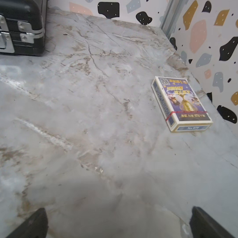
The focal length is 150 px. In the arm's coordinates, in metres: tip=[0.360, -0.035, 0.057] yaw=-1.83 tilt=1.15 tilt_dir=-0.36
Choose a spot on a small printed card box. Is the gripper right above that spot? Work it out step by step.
Small printed card box: pixel (181, 104)
Where the gripper would land: (110, 226)
Offset right in the image ≈ 0.094 m
Offset up in the image ≈ 0.144 m
Image right, in the arm's axes = (cos(yaw), sin(yaw)) = (cos(-1.83), sin(-1.83)) = (-0.256, -0.967)
Image up, in the arm's axes = (-sin(yaw), cos(yaw)) = (0.967, -0.256)
Move = offset right × image right + offset up × image up = 0.094 × (-0.256, -0.967) + 0.144 × (0.967, -0.256) = (0.115, -0.128) m
Target = tip + move = (0.360, -0.035) + (0.115, -0.128) = (0.475, -0.163) m
Distance to move = √(0.115² + (-0.128)²) = 0.172 m
Lined up (within 0.02 m)? 0.172 ≥ 0.02, so no
